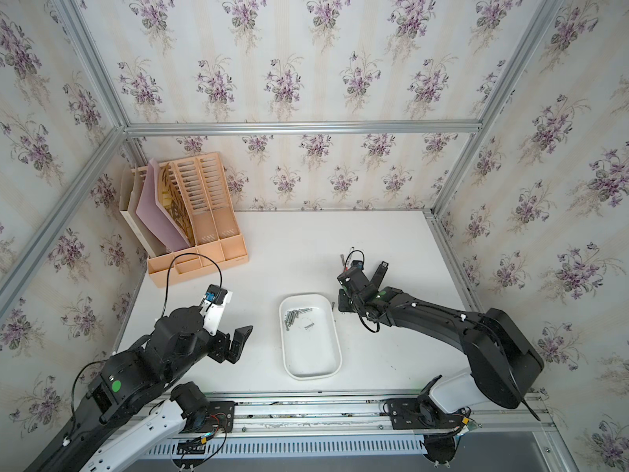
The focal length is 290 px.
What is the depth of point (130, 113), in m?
0.94
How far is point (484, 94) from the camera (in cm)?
91.0
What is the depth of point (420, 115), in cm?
96.9
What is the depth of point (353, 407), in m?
0.77
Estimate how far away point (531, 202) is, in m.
0.83
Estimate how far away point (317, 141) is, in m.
1.04
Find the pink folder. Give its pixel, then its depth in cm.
(146, 206), 83.9 cm
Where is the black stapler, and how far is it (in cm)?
(378, 277), 99.7 cm
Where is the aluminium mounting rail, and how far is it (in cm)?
(285, 417), 75.8 cm
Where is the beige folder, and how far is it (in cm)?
(132, 180), 88.6 cm
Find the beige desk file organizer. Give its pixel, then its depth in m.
(197, 190), 1.112 m
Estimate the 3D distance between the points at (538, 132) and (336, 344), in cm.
81.7
